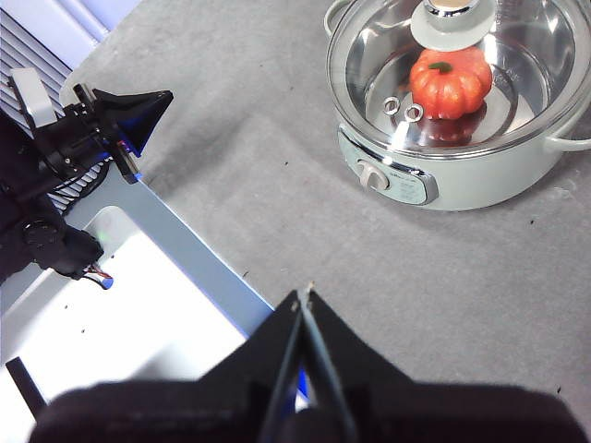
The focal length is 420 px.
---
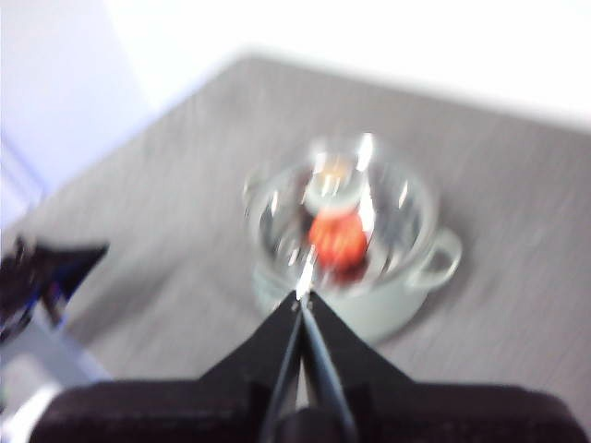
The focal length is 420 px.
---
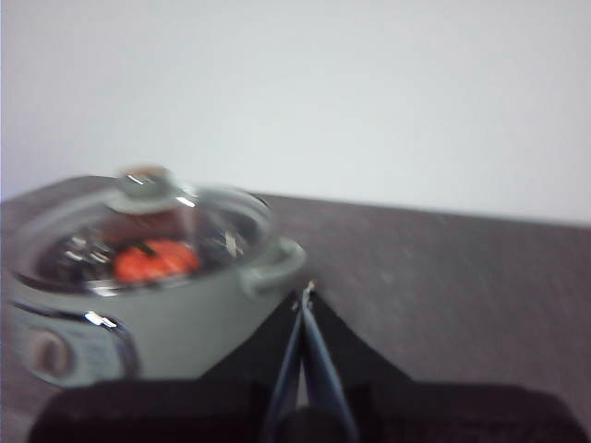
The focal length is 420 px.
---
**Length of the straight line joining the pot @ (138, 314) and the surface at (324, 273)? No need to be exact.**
0.31 meters

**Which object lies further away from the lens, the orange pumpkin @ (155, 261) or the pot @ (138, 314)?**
the orange pumpkin

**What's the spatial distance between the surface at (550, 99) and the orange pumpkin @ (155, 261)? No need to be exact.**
0.63 meters

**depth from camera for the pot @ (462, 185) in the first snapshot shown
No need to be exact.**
0.38 meters

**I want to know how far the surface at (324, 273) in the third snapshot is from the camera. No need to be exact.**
0.58 meters

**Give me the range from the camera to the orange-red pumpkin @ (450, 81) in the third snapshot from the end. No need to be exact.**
0.41 meters

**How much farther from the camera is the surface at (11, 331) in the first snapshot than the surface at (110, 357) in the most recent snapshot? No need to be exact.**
0.27 meters

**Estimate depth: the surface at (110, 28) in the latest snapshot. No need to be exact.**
0.84 meters

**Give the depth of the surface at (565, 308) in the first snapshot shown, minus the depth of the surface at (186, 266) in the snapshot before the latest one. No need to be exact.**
-0.27 meters

